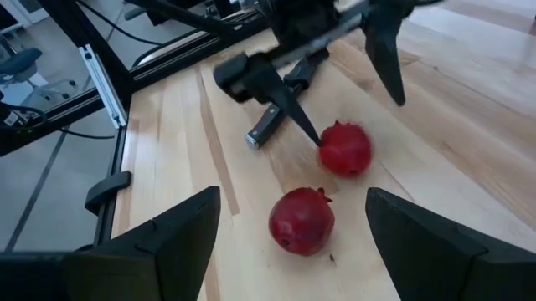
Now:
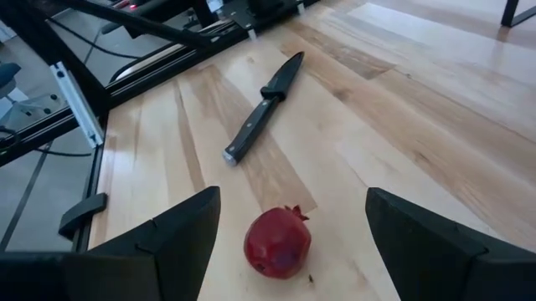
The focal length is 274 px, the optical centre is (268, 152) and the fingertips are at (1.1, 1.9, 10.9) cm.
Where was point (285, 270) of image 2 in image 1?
[307, 248]
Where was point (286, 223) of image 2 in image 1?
[310, 203]
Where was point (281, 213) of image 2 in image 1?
[306, 193]
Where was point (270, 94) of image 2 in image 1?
[292, 82]
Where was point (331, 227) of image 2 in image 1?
[353, 210]
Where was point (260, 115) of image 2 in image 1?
[283, 102]
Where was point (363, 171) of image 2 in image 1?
[386, 159]
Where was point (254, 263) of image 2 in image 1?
[278, 239]
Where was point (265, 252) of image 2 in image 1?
[290, 228]
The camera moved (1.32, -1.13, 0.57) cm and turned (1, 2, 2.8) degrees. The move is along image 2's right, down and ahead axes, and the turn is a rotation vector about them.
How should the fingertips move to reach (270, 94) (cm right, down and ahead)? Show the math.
Same point in image 1: (292, 82)
Lens distortion: small
With the camera's turn undone = (292, 82) rotated by (-1, -2, -2.8) degrees = (279, 86)
Disparity in x = 279 - 270 = 9 px, too small to triangulate
Depth by eye ~ 34.0 cm
Right of the camera = (x - centre x) * depth / focal length = (270 - 268) * 34.0 / 274 = 0.2 cm
Down from the camera = (y - centre y) * depth / focal length = (94 - 152) * 34.0 / 274 = -7.2 cm
Offset = (right, down, depth) - fingertips = (0.2, -7.2, 34.0) - (1.1, 1.9, 10.9) = (-0.9, -9.1, 23.1) cm
Between the fingers? no
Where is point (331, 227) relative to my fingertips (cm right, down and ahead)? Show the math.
Same point in image 1: (353, 210)
Lens distortion: small
With the camera's turn undone = (353, 210) rotated by (-1, -2, -2.8) degrees = (346, 210)
Disparity in y = 210 - 227 = -17 px
Pixels from centre = 210 - 152 = 58 px
Depth = (focal length * move down - pixels from centre * move ahead) / disparity = (274 * (-1.13) - 58 * 0.57) / (-17) = (-309.62 - 33.06) / (-17) = -342.68 / (-17) = 20.2 cm
Right of the camera = (x - centre x) * depth / focal length = (331 - 268) * 20.2 / 274 = 4.6 cm
Down from the camera = (y - centre y) * depth / focal length = (227 - 152) * 20.2 / 274 = 5.5 cm
Offset = (right, down, depth) - fingertips = (4.6, 5.5, 20.2) - (1.1, 1.9, 10.9) = (3.5, 3.6, 9.3) cm
Between the fingers? no
